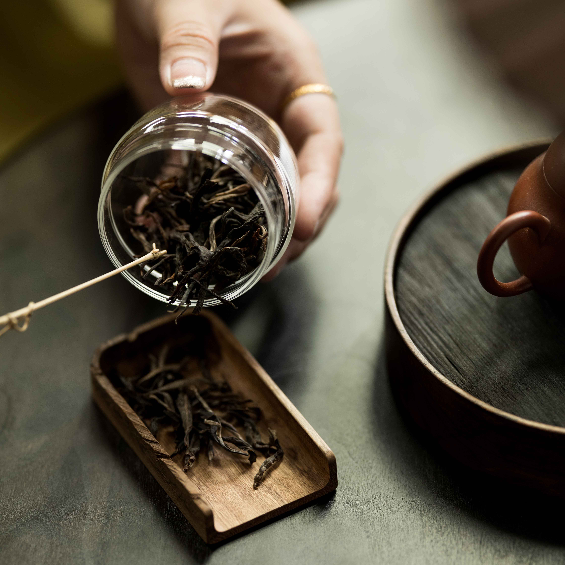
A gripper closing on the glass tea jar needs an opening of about 7 centimeters.
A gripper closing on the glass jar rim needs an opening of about 7 centimeters.
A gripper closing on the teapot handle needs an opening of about 2 centimeters.
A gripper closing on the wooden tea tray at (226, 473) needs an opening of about 6 centimeters.
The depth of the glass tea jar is 34 centimeters.
